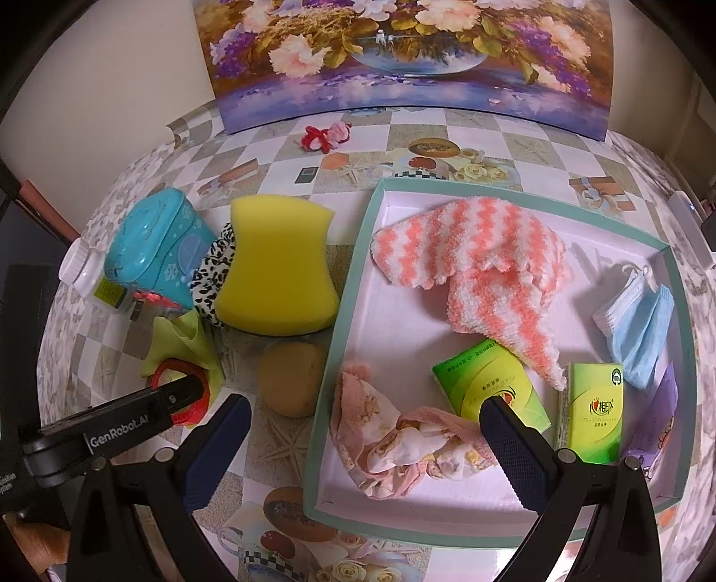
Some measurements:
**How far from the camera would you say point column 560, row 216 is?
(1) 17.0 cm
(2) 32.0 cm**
(1) 17.0 cm

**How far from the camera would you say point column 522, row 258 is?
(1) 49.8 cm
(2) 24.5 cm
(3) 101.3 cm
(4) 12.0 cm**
(4) 12.0 cm

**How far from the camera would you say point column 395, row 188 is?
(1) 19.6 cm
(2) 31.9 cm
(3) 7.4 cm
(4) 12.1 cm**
(1) 19.6 cm

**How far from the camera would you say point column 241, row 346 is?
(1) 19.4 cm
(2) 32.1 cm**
(1) 19.4 cm

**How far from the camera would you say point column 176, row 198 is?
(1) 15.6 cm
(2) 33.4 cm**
(1) 15.6 cm

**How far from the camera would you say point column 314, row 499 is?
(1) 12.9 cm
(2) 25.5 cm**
(1) 12.9 cm

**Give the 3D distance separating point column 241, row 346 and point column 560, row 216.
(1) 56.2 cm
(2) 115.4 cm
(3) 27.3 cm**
(3) 27.3 cm

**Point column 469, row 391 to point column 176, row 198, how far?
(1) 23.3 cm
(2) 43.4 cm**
(1) 23.3 cm

